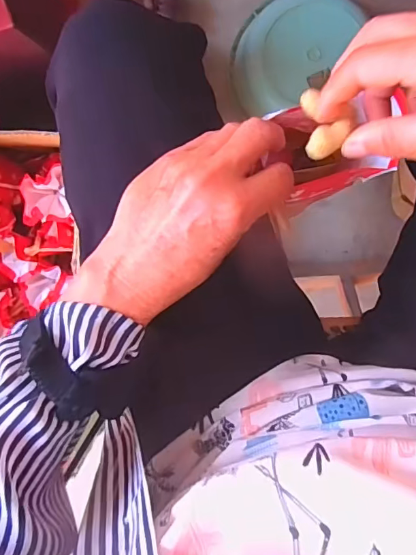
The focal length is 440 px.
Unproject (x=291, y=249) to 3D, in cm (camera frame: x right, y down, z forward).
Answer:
(13.0, -5.1, 69.3)

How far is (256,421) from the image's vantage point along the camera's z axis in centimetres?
32.2

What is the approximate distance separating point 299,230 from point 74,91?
0.463 m

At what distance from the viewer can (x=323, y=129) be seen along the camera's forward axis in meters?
0.244

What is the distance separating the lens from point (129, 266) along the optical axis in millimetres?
262

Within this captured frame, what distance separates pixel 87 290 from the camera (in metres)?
0.267

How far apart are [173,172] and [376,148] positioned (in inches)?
4.46

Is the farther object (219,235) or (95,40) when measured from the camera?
(95,40)

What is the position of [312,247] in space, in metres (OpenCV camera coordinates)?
(0.165, -0.055, 0.703)

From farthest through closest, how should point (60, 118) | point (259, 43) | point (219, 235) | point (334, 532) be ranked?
point (259, 43), point (60, 118), point (219, 235), point (334, 532)

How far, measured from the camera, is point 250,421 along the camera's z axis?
1.061 ft

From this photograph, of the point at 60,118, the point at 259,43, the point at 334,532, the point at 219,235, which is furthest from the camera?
the point at 259,43

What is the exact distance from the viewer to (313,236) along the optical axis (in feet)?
2.284

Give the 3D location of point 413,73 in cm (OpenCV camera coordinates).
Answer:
(9.5, -9.4, 19.1)

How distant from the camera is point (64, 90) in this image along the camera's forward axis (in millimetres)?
291

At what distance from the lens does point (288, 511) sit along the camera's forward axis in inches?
8.73

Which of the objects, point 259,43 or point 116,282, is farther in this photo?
point 259,43

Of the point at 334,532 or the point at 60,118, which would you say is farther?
the point at 60,118

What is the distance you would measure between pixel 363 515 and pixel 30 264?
553 millimetres

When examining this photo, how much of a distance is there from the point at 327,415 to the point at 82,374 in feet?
0.528

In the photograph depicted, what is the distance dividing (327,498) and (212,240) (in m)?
0.134

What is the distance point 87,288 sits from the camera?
26.7cm

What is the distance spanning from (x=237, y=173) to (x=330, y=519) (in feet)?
0.566
